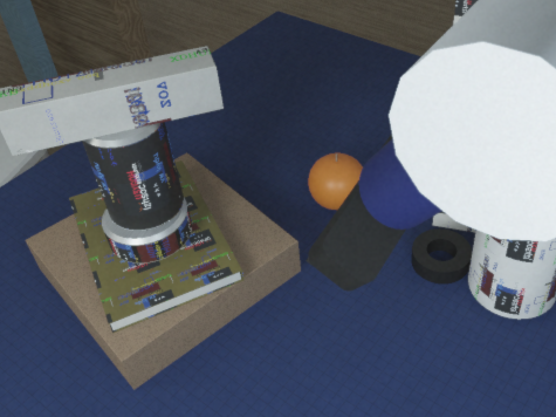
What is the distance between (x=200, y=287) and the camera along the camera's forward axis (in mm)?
624

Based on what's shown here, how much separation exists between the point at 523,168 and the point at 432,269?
42.2 centimetres

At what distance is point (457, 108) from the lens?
0.26 metres

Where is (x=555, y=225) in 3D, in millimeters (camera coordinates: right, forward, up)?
(117, 266, -7)

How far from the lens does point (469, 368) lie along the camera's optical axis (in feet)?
1.98

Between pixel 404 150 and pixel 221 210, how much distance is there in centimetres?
44.3

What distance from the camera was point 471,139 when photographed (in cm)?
26.6

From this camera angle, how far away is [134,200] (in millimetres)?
602

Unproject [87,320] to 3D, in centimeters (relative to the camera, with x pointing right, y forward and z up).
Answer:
(-18.3, 63.7, -10.7)

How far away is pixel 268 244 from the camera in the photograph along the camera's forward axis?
0.68m

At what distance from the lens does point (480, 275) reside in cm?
62.7

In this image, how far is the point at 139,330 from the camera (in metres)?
0.61

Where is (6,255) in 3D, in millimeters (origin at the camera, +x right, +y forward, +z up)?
(-312, 767, -54)

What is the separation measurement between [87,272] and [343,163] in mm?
300

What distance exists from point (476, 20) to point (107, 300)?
46.6cm

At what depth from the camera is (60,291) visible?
694mm
